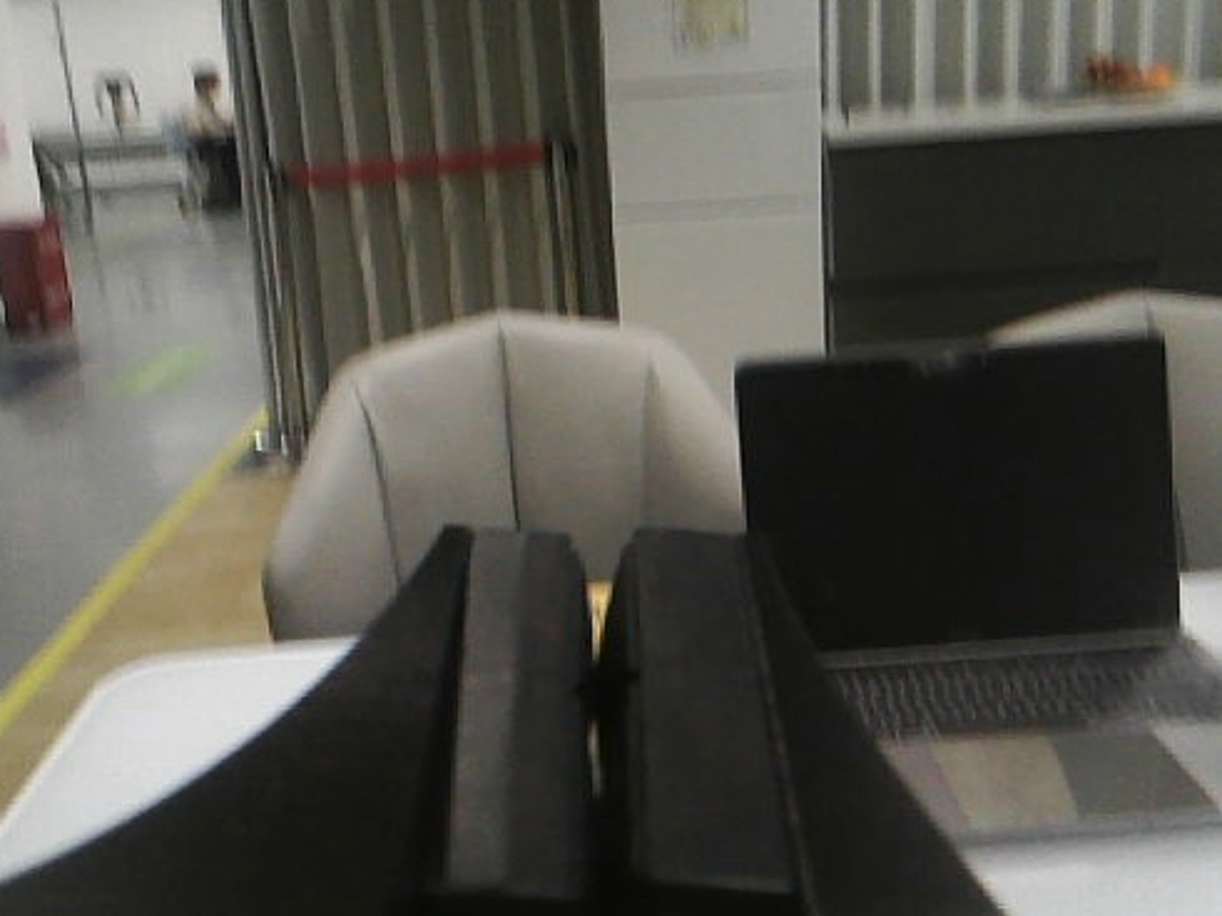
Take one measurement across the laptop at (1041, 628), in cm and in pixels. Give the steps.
True span ≈ 32.1 cm
Edge pixels: (916, 347), (1130, 827)
Span in the image = √((1130 - 916)² + (827 - 347)²) = 526 px
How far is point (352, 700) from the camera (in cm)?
8.6
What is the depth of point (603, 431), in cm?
119.0
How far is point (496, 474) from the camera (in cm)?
119.3
